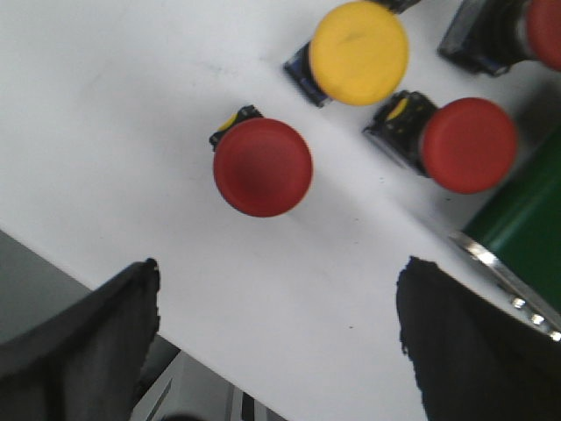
Distance of the yellow button at <359, 48> from the lens in inches? Round it.
Answer: 6 inches
Does the red button at <264, 170> fit in 1 inch of space side to side?
Answer: No
What's the spatial distance between the red button at <264, 170> and the yellow button at <359, 48> in inches? Round it.
Answer: 2 inches
